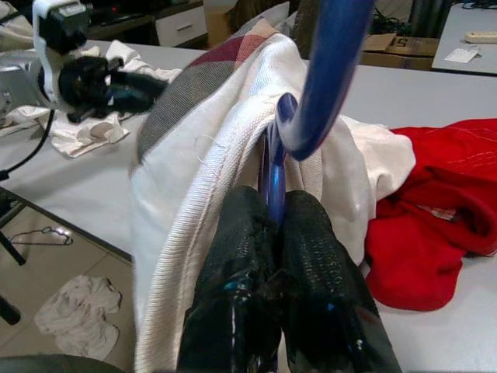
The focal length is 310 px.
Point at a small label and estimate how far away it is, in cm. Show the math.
Location: (460, 54)
Edges: (445, 57), (478, 53)
Apparent span = √((478 − 445)² + (57 − 53)²) = 33 px
Physical span ≈ 8.7 cm
Depth = focal length × physical span / apparent span = 310 × 8.7 / 33 = 81.7 cm
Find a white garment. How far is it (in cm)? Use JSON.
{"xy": [73, 314], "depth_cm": 107.0}
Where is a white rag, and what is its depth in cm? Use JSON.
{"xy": [73, 140], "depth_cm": 57.7}
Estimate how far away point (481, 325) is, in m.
0.272
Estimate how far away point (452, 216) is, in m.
0.331
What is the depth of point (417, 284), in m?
0.285
